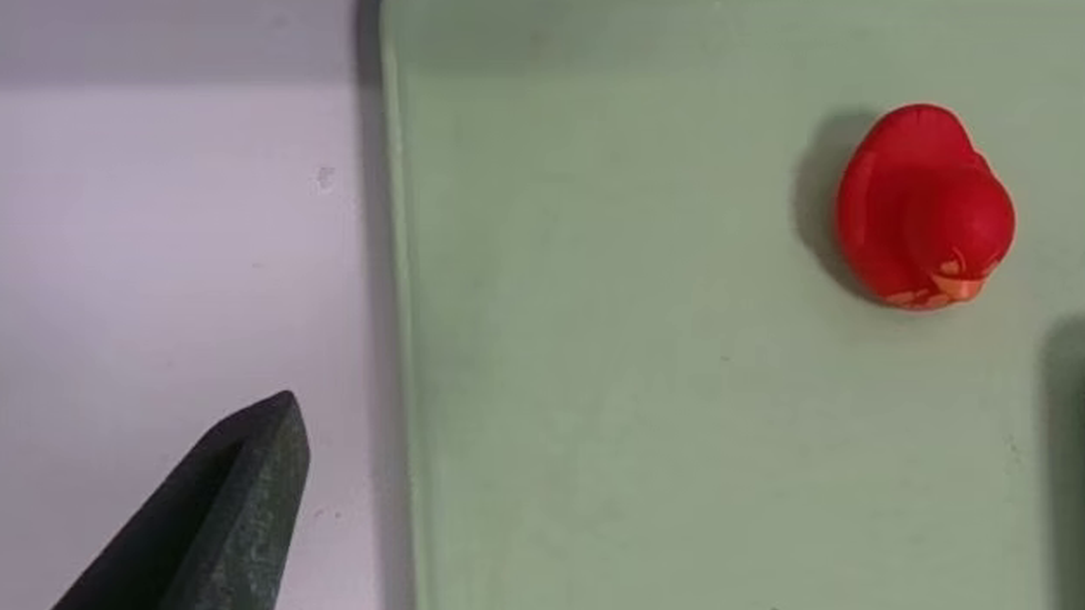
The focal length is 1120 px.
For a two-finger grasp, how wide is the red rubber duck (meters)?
Something like 0.040 m.
